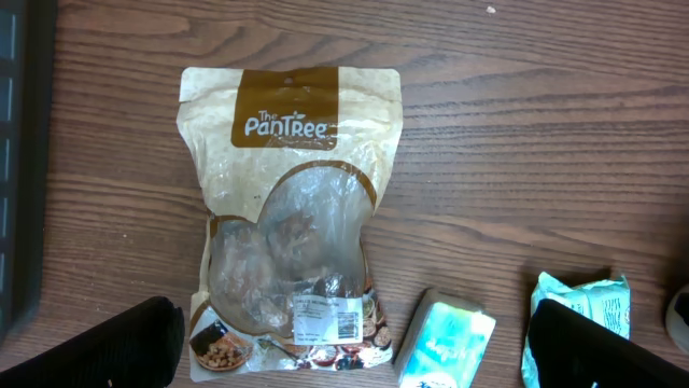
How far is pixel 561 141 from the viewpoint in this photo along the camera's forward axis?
26.3 cm

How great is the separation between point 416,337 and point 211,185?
0.180 m

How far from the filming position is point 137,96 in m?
0.254

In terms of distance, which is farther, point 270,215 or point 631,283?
point 631,283

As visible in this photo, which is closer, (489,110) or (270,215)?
(270,215)

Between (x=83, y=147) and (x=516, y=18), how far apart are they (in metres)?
0.333

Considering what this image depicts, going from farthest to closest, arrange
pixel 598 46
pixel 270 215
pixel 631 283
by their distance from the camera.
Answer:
pixel 631 283
pixel 598 46
pixel 270 215

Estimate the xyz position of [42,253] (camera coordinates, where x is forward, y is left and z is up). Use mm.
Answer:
(265, 233, -45)

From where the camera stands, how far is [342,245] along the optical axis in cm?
24.0

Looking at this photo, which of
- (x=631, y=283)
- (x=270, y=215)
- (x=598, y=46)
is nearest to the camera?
(x=270, y=215)

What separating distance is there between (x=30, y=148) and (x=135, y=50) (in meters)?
0.096

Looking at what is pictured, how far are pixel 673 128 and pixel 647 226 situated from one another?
77 millimetres

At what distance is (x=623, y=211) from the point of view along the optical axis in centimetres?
27.1

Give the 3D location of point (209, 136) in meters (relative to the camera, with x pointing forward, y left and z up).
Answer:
(0.225, 0.088, 0.038)

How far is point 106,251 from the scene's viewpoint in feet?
0.879

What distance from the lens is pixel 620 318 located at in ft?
0.818

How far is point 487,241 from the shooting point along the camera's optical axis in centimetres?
27.2

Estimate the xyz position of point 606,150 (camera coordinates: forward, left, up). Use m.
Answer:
(0.265, -0.199, 0.034)

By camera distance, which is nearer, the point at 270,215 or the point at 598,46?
the point at 270,215

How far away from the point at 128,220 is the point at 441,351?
0.255 m

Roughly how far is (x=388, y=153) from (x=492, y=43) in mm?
114

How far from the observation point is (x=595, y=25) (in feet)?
0.831

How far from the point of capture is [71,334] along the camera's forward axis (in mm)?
276
